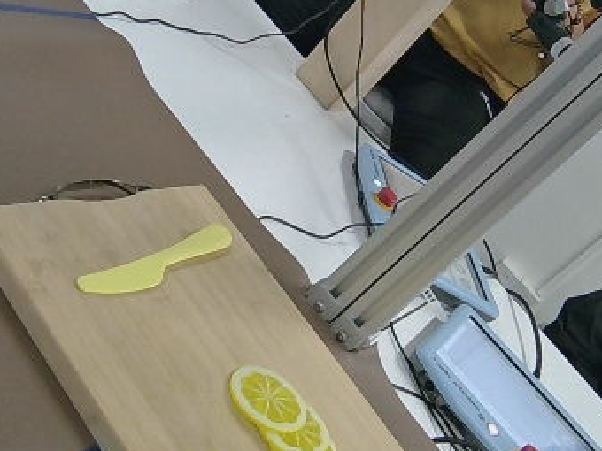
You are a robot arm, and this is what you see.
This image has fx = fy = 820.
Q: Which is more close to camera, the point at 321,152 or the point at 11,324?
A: The point at 11,324.
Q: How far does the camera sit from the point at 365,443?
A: 61.9 centimetres.
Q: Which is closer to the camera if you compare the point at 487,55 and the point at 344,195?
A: The point at 344,195.
